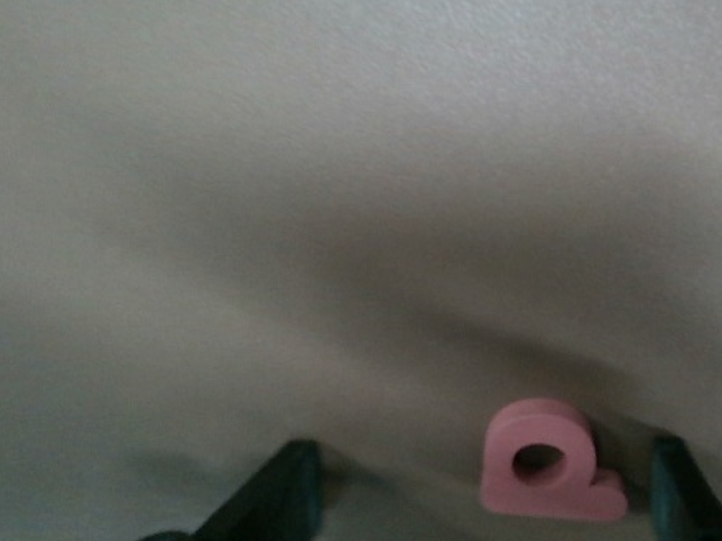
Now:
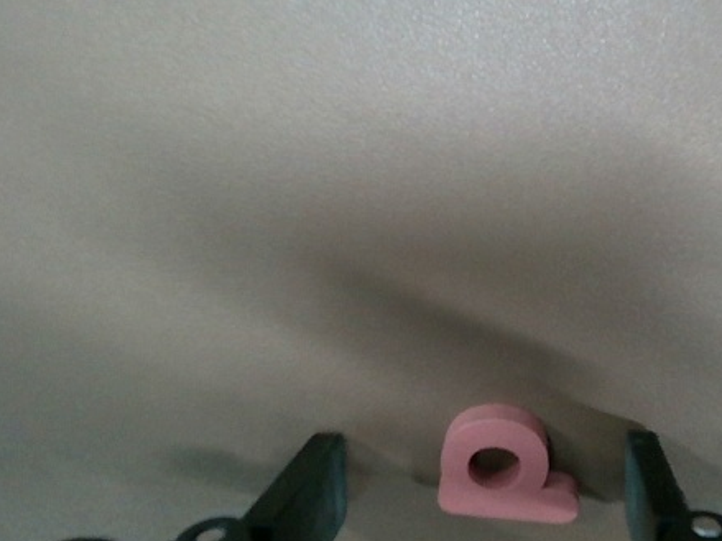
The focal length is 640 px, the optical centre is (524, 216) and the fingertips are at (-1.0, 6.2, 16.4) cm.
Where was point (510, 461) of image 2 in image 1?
[556, 458]
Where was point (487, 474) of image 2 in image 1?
[531, 471]
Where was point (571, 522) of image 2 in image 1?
[618, 520]
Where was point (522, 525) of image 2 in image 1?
[567, 524]
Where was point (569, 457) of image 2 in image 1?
[616, 454]
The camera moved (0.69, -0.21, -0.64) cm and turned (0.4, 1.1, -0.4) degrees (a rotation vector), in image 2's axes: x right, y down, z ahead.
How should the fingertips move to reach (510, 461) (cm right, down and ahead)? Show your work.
Match in image 1: (556, 458)
Lens distortion: small
Corrected for the turn = (556, 458) rotated by (-0.4, -1.1, 0.4) degrees = (542, 463)
Parallax in x = 542 - 510 = 32 px
Pixels from centre = 542 - 524 = 18 px
Depth = (focal length * move right - pixels from centre * move ahead) / parallax = (640 * 0.69 - 18 * (-0.64)) / 32 = (441.6 - (-11.52)) / 32 = 453.12 / 32 = 14.2 cm
Right of the camera = (x - centre x) * depth / focal length = (510 - 524) * 14.2 / 640 = -0.3 cm
Down from the camera = (y - centre y) * depth / focal length = (461 - 216) * 14.2 / 640 = 5.4 cm
From the fingertips = (right, down, depth) - fingertips = (-0.3, 5.4, 14.2) - (-1.0, 6.2, 16.4) = (0.7, -0.8, -2.2) cm
Between the fingers? yes
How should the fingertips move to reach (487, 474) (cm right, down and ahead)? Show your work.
Match in image 1: (531, 471)
Lens distortion: small
Corrected for the turn = (531, 471) rotated by (-0.4, -1.1, 0.4) degrees = (517, 476)
Parallax in x = 517 - 487 = 30 px
Pixels from centre = 517 - 524 = -7 px
Depth = (focal length * move right - pixels from centre * move ahead) / parallax = (640 * 0.69 - (-7) * (-0.64)) / 30 = (441.6 - 4.48) / 30 = 437.12 / 30 = 14.6 cm
Right of the camera = (x - centre x) * depth / focal length = (487 - 524) * 14.6 / 640 = -0.8 cm
Down from the camera = (y - centre y) * depth / focal length = (474 - 216) * 14.6 / 640 = 5.9 cm
From the fingertips = (right, down, depth) - fingertips = (-0.8, 5.9, 14.6) - (-1.0, 6.2, 16.4) = (0.2, -0.3, -1.8) cm
Between the fingers? yes
